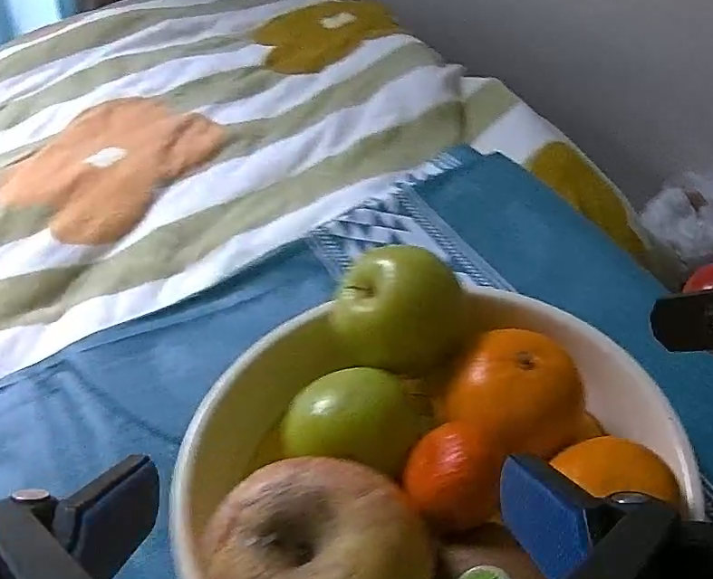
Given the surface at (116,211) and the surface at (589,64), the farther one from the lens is the surface at (589,64).
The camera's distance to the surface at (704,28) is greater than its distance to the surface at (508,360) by 45 cm.
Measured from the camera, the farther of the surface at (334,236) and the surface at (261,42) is the surface at (261,42).
